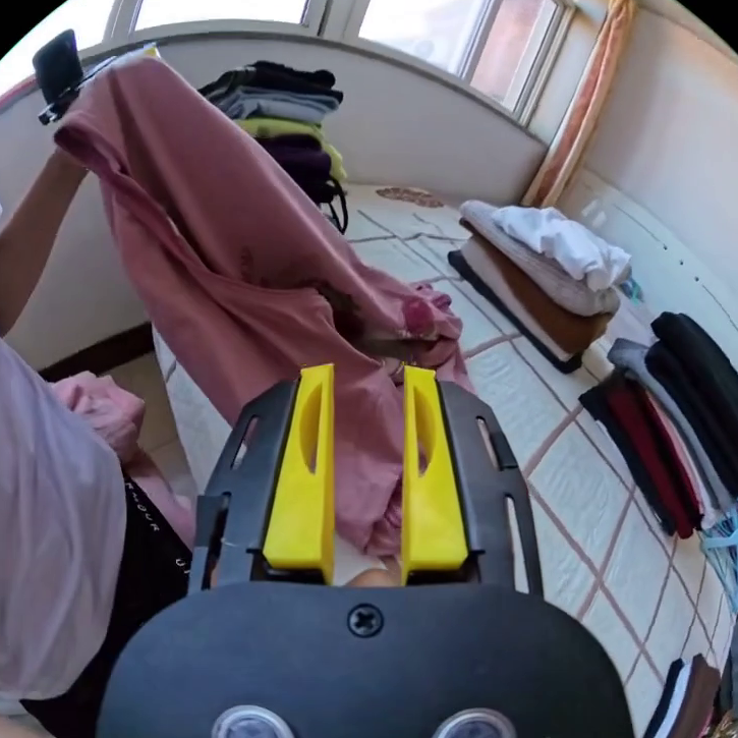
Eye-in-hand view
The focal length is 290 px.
Given the point at 533,234 and the point at 480,510, the farther one from the lens is the point at 533,234.
The distance between the lens and the point at 390,178 is 44.5 inches.
From the lens, the point at 358,159 is about 39.2 inches away.
The camera sees the point at 169,499 at a depth of 15.7 inches.
